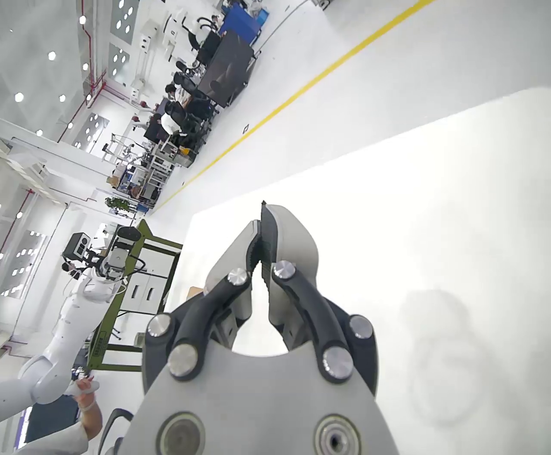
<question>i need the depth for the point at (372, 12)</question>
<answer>about 152.3 centimeters</answer>
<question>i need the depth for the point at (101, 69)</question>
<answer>about 474.3 centimeters</answer>
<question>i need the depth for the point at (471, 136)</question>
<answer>about 21.4 centimeters</answer>
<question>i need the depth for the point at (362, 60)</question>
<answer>about 140.9 centimeters</answer>
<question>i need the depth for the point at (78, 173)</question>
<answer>about 400.6 centimeters</answer>
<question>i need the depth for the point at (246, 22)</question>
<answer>about 292.0 centimeters</answer>
